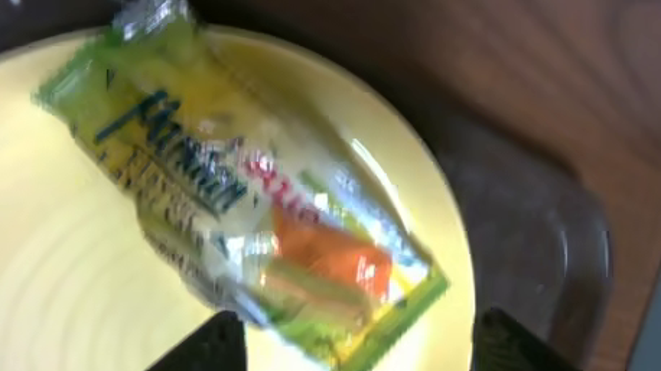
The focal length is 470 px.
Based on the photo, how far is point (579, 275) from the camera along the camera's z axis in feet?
0.717

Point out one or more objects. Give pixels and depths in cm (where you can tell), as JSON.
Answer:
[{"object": "round yellow plate", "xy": [20, 298], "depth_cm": 13.3}, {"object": "yellow-green snack wrapper", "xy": [251, 220]}]

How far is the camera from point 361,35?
0.164m

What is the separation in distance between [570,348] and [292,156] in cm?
17.7

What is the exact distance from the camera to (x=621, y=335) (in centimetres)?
24.6

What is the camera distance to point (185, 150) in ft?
0.413

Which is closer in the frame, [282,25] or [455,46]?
[282,25]

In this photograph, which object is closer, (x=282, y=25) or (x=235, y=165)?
(x=235, y=165)

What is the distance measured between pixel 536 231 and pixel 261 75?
0.474 ft

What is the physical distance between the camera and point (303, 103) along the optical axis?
14.2 centimetres

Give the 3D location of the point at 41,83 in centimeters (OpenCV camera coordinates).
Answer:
(-7.1, -2.5, 11.8)

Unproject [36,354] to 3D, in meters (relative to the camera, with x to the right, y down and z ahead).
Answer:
(-0.082, 0.047, 0.137)

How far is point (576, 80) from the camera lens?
20.8cm

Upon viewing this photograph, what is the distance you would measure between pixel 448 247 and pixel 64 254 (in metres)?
0.119

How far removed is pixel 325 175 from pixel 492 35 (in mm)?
101

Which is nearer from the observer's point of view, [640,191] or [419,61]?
[419,61]

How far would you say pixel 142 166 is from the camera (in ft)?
0.413

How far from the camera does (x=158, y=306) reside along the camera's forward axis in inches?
5.77
